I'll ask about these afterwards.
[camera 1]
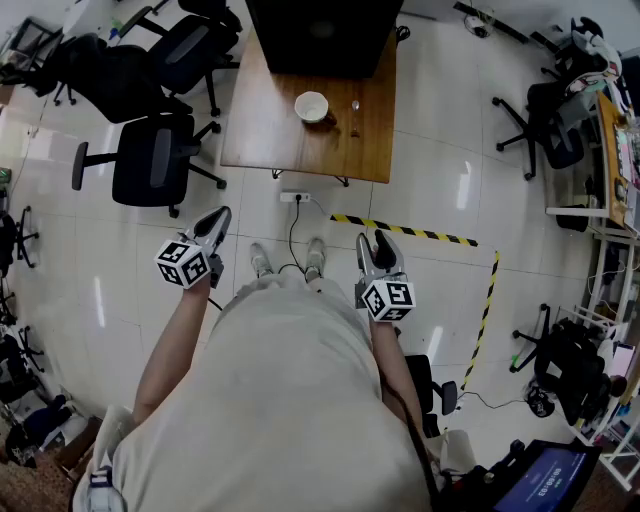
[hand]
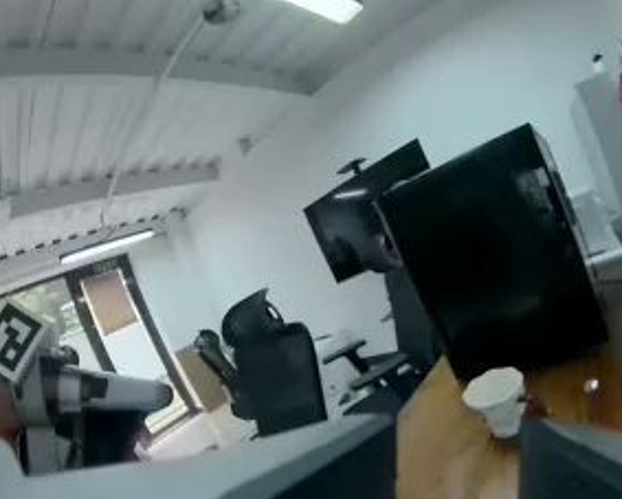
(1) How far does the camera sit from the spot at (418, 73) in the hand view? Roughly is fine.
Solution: It's roughly 2.3m from the lens.
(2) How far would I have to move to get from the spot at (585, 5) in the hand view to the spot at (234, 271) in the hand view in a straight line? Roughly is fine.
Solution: About 4.6m.
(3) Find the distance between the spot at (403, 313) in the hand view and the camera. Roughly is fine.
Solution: That's 1.5m.
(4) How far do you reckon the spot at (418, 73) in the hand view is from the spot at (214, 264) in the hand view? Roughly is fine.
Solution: I'd say 3.7m.
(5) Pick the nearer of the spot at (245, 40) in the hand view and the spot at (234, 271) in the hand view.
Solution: The spot at (245, 40) in the hand view, by the look of it.
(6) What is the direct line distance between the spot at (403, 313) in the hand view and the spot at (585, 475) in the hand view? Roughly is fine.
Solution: Around 1.5m.
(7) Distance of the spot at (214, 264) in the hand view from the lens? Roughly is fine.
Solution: About 4.9m.
